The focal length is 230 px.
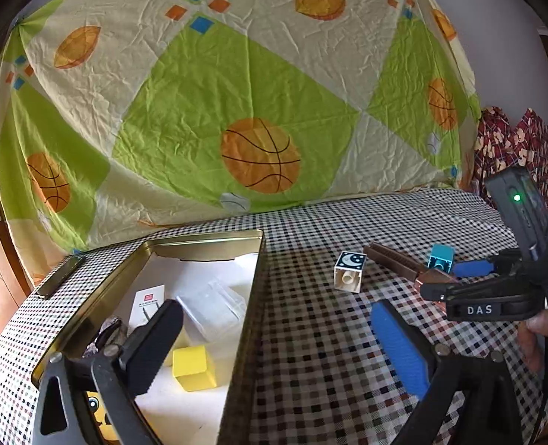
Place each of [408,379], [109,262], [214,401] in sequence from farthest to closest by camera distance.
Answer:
[109,262] > [214,401] > [408,379]

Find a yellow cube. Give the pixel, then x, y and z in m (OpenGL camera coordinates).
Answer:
[194, 367], at (-0.059, -0.105, -0.134)

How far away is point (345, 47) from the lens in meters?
0.377

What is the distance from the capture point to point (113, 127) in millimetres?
340

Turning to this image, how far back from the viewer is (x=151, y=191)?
1.398ft

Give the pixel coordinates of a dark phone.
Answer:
(59, 276)

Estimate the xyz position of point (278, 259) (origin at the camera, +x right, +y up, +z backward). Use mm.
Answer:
(7, -53, -325)

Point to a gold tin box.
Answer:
[205, 239]

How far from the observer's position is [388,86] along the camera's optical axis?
423 mm

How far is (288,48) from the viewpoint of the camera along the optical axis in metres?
0.361

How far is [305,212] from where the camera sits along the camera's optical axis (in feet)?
1.580

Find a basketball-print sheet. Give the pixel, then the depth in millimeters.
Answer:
[246,112], 394 millimeters

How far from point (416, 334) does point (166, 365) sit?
0.195m

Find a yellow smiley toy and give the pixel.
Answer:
(97, 418)

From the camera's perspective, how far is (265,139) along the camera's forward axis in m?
0.421

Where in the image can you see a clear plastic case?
(212, 310)

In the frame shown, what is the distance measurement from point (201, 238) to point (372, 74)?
50.1 cm

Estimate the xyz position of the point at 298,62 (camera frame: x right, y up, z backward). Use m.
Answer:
(0.047, 0.324, -0.376)

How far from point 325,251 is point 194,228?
0.920 feet

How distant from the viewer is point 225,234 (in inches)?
12.19

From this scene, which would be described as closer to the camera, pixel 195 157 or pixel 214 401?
pixel 214 401

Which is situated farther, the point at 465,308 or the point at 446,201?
the point at 446,201

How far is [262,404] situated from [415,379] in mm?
124
